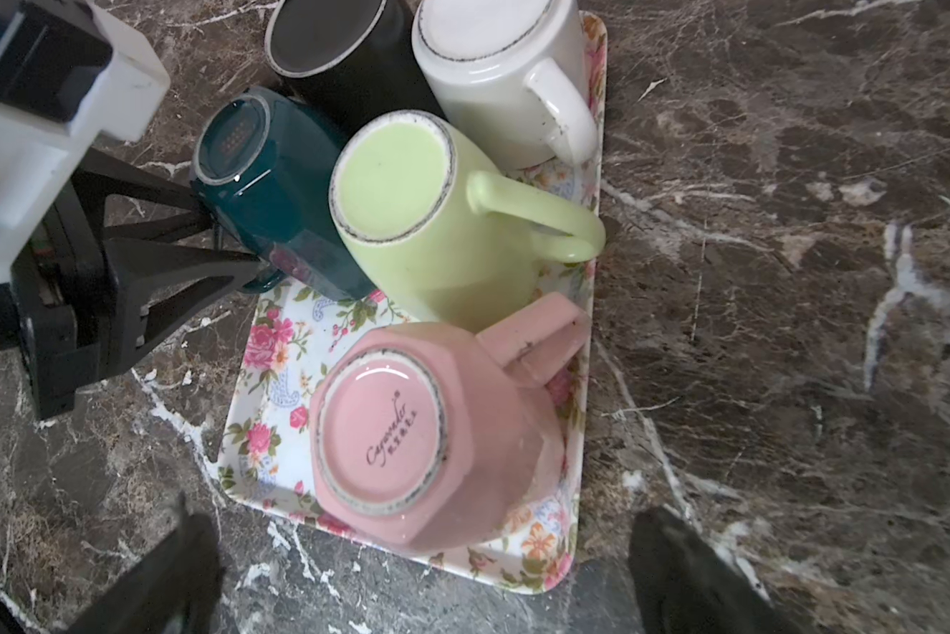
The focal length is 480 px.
gripper axis vs the pink mug seen at (x=395, y=424): inside 0.5 inches? Write 1 for yes and 0 for no.
Answer: 0
I need to center on the teal mug seen at (x=262, y=186). Shift left or right?
Answer: left
Compute the distance along the gripper's forward axis from the finger tips to the pink mug seen at (x=395, y=424). In inches, please.
Answer: 2.1 inches
State the distance between the gripper fingertips and the floral tray seen at (x=262, y=424). In inches, please.
Answer: 9.4 inches
How far forward along the approach axis does the teal mug seen at (x=262, y=186) sit relative to the gripper's fingertips in inches?
Answer: 5.9 inches
